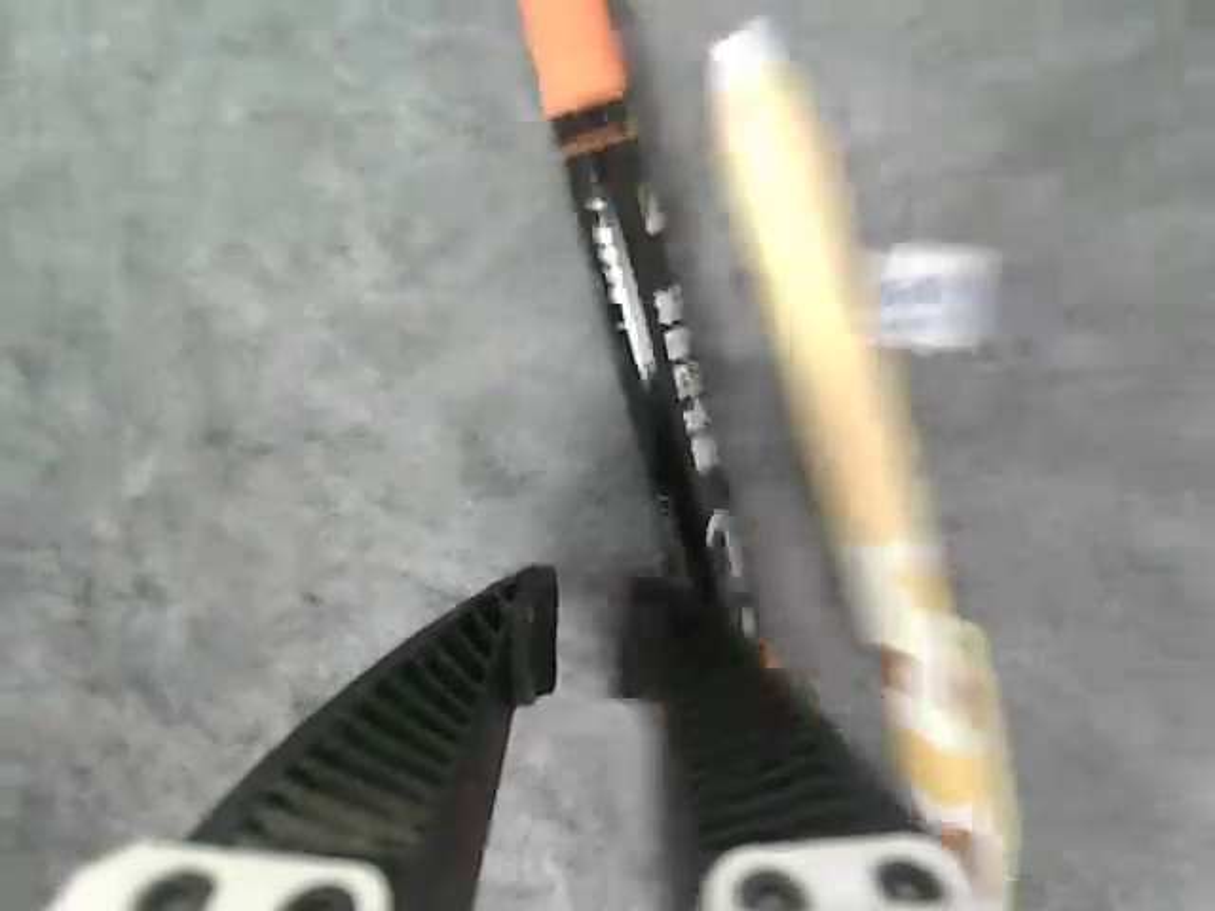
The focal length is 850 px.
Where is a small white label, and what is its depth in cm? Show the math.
Position in the image: (938, 289)
Edges: (879, 297), (995, 297)
Size in the image = 995 - 879 = 116 px
Actual size ~ 1.6 cm
Distance from the camera = focal length * actual size / size in the image = 850 * 1.6 / 116 = 11.7 cm
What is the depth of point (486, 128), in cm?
11.1
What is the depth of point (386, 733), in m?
0.091
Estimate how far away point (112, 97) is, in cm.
10.8
